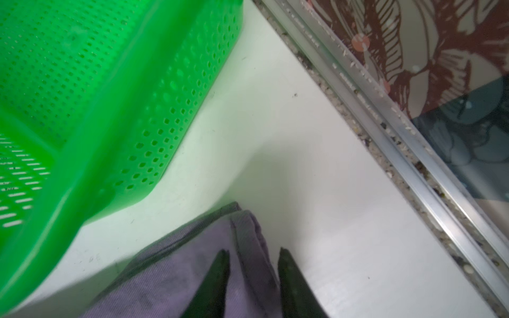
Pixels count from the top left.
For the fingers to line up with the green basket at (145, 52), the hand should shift 4 centimeters left.
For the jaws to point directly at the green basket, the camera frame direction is up.
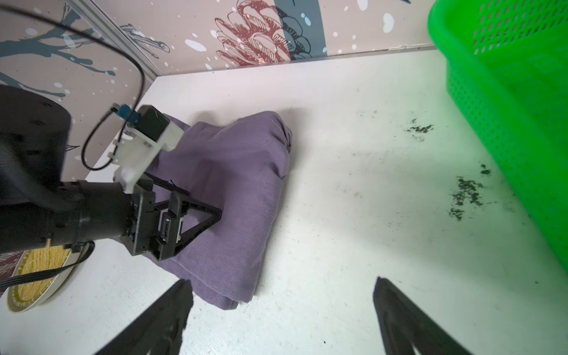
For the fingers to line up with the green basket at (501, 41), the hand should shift 26 centimeters right.
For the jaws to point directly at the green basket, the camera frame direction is up.
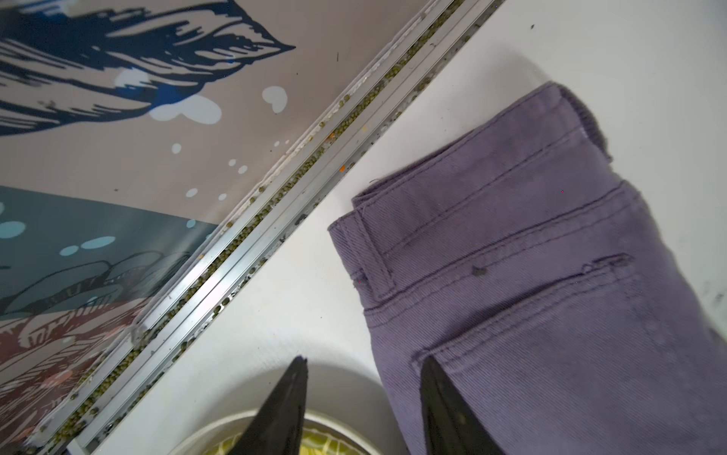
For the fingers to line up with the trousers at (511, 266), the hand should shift 9 centimeters right.
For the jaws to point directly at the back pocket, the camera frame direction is down.
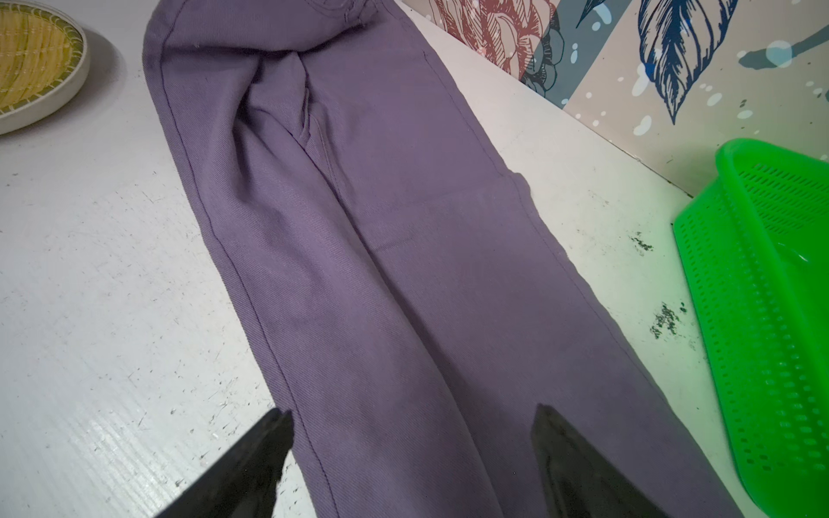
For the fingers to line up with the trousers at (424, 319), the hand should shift 1 centimeter right.
